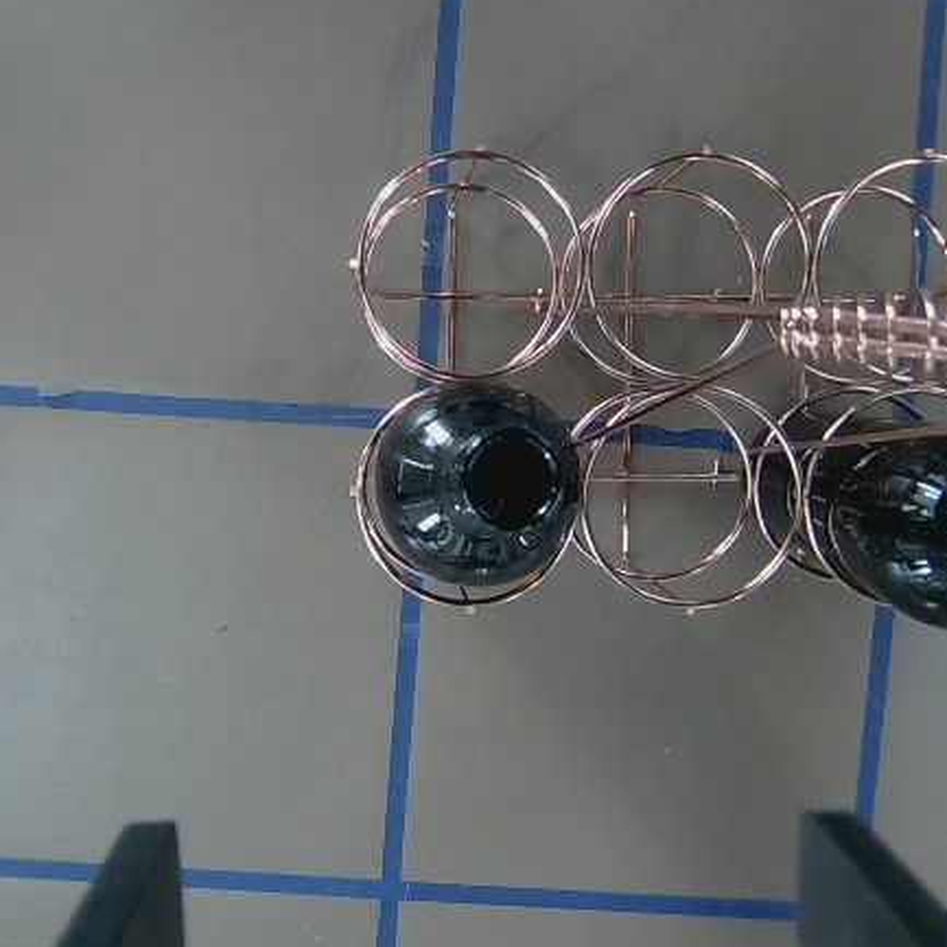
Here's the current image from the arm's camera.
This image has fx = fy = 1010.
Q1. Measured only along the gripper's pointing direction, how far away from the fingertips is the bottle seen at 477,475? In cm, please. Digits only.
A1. 9.2

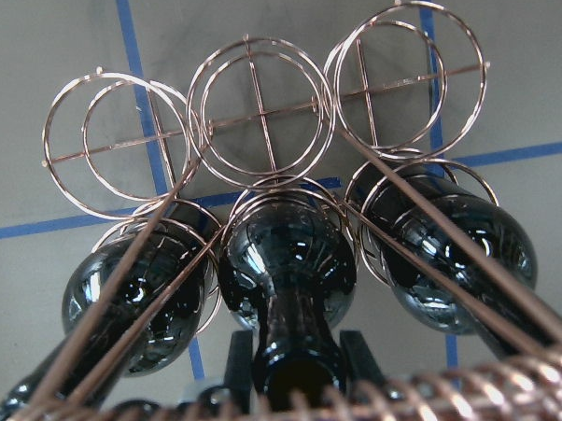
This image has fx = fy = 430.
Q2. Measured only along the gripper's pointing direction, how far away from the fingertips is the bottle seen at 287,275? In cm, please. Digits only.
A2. 2.0

